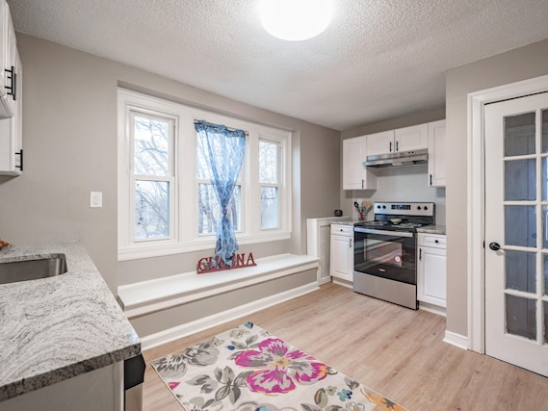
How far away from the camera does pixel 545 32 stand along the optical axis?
190 cm

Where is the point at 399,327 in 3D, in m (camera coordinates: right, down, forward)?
(1.20, 1.17, 2.70)

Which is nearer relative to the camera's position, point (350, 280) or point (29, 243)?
point (29, 243)

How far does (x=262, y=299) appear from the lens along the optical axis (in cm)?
316

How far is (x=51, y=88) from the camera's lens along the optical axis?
2.05 metres

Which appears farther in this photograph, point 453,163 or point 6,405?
point 453,163

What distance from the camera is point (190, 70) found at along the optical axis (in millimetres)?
2475

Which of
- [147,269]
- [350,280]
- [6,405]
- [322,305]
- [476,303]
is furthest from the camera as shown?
[350,280]

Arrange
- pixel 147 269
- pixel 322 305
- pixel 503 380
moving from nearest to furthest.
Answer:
pixel 503 380
pixel 147 269
pixel 322 305

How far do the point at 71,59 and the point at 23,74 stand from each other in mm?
340

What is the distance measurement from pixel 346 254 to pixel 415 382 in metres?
2.04

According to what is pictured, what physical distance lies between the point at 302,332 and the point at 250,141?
7.53 feet

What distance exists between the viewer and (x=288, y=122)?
3.79 m

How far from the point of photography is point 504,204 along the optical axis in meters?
2.15

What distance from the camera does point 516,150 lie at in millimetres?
2111

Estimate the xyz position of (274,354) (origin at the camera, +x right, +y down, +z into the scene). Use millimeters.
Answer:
(7, 1177, 2213)

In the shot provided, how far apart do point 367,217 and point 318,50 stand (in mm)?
2755

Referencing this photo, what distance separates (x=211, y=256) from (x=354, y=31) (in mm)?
2545

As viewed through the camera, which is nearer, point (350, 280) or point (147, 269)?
point (147, 269)

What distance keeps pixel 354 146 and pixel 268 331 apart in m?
2.77

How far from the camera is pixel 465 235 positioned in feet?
7.64

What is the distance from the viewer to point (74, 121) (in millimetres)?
2152

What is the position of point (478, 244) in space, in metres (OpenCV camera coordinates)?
(1.64, 0.32, 2.26)
